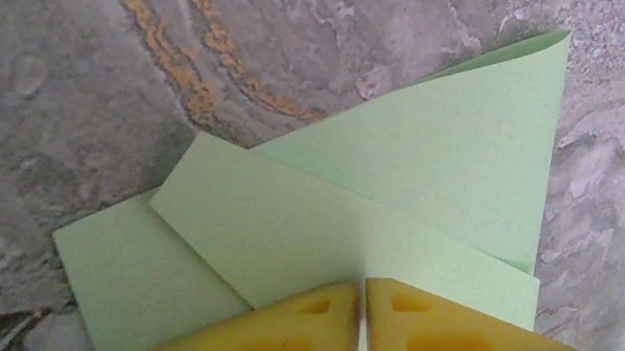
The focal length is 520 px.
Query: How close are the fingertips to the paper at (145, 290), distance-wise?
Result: 42 millimeters, roughly.
